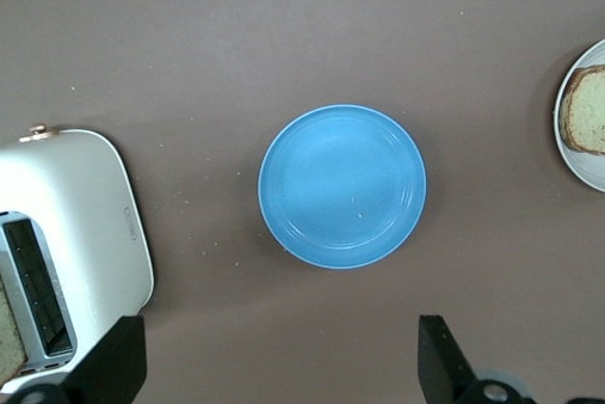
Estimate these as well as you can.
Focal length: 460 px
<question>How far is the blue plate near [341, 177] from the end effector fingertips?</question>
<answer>40 cm from the fingertips.</answer>
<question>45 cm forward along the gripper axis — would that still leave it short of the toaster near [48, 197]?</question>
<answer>no</answer>
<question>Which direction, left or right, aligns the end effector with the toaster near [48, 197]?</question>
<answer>Left, I think.</answer>
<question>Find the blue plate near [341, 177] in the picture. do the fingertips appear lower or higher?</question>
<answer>The fingertips are lower in the picture.</answer>
